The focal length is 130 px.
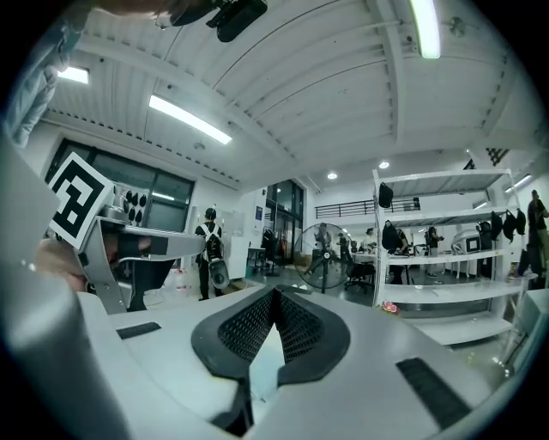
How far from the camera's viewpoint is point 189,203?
285.3cm

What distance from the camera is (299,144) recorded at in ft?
6.920

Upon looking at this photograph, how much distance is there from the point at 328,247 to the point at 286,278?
88.18 inches

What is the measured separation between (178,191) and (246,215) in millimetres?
1999

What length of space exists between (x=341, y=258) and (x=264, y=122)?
2.178 m

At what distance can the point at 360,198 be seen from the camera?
650.0 centimetres

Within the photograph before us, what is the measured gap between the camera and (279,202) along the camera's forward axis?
5.868m

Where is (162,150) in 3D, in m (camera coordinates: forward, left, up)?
(2.052, 2.431, 1.556)

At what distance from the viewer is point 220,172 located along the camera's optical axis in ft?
10.292

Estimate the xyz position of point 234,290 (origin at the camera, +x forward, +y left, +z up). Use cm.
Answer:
(251.7, 86.7, -144.8)

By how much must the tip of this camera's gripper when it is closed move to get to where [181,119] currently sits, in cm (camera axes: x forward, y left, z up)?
(105.5, 117.8, 135.5)

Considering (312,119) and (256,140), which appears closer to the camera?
(312,119)

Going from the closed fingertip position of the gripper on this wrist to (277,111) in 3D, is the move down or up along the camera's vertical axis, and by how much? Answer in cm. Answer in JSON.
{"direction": "up", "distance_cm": 159.6}

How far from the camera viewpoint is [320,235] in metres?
1.530

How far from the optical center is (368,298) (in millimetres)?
1835

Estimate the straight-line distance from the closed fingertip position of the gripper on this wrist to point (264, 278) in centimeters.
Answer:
348.7

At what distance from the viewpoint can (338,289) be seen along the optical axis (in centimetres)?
241.1

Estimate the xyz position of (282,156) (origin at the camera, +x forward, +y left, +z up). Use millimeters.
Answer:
(2226, -135, 1213)

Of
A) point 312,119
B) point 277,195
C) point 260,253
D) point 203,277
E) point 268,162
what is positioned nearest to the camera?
point 312,119

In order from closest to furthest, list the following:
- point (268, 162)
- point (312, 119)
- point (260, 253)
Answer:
point (312, 119), point (268, 162), point (260, 253)

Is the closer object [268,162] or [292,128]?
[292,128]

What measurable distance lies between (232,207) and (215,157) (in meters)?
1.420

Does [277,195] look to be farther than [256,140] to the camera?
Yes

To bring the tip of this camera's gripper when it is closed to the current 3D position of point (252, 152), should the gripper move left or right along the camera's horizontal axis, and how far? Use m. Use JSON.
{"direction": "left", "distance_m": 0.444}

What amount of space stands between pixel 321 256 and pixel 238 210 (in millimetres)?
2860

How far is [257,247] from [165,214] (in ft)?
9.082

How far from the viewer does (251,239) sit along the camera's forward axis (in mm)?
3991
